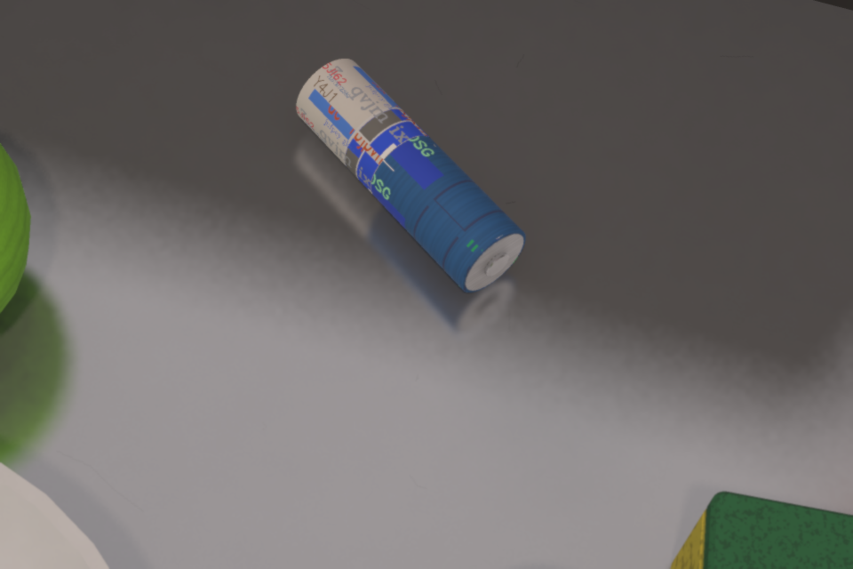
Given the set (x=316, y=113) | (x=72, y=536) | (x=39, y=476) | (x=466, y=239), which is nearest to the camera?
(x=72, y=536)

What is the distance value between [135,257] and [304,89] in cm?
6.2

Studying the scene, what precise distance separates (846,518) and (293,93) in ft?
0.615

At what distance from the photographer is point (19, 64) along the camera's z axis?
0.362 metres

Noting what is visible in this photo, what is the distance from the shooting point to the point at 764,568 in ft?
0.837

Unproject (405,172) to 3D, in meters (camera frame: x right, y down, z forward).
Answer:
(-0.005, -0.028, 0.326)

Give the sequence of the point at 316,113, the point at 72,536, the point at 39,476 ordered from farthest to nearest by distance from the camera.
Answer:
the point at 316,113
the point at 39,476
the point at 72,536

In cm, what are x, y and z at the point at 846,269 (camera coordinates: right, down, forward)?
(11.1, -0.4, 34.5)

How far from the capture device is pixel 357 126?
1.096ft

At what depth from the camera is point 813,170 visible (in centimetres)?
36.3

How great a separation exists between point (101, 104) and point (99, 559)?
151 millimetres

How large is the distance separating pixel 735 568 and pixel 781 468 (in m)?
0.062

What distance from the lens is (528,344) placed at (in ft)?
1.064

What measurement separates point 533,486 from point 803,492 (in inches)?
2.53

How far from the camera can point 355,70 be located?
344mm

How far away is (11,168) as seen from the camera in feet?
0.966

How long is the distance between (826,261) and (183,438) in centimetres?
17.3

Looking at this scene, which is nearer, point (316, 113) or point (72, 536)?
point (72, 536)

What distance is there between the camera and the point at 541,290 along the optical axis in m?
0.334

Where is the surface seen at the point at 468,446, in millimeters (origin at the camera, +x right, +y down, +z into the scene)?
(10, 38, 308)

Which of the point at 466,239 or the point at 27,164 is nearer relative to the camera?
the point at 466,239

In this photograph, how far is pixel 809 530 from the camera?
10.25 inches

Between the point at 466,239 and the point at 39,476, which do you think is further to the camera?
the point at 466,239
